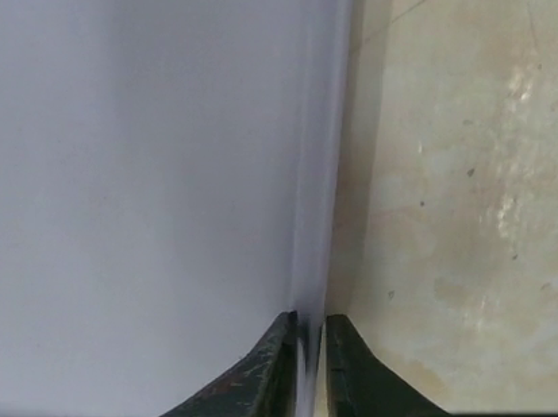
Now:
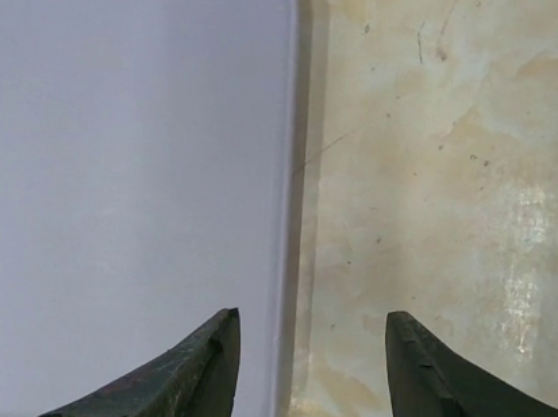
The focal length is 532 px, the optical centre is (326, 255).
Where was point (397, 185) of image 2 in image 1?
[510, 85]
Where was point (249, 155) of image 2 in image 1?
[268, 26]
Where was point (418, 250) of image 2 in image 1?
[530, 188]
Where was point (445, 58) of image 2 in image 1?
out of view
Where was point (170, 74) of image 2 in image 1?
out of view
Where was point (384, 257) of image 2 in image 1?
[476, 197]
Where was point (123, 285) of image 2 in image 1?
[76, 229]
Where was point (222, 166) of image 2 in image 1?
[223, 44]
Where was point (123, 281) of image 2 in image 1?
[75, 223]
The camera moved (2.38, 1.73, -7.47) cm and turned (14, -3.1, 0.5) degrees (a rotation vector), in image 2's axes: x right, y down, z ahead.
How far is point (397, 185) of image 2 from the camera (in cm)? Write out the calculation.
Same point in image 1: (510, 85)
Lens distortion: small
Corrected for the turn = (510, 85) rotated by (-14, 3.1, -0.5) degrees = (533, 217)
Shift in x = 533 - 397 = 136 px
Pixels from centre = 533 - 326 = 207 px
Depth = (focal length × move right - pixels from centre × move ahead) / shift = (532 × 2.38 - 207 × (-7.47)) / 136 = (1266.16 - (-1546.29)) / 136 = 2812.45 / 136 = 20.7 cm
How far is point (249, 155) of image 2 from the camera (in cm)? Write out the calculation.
Same point in image 1: (268, 26)
Lens distortion: small
Corrected for the turn = (268, 26) rotated by (-14, 3.1, -0.5) degrees = (299, 169)
Shift in x = 299 - 249 = 50 px
Pixels from centre = 299 - 326 = -27 px
Depth = (focal length × move right - pixels from centre × move ahead) / shift = (532 × 2.38 - (-27) × (-7.47)) / 50 = (1266.16 - 201.69) / 50 = 1064.47 / 50 = 21.3 cm
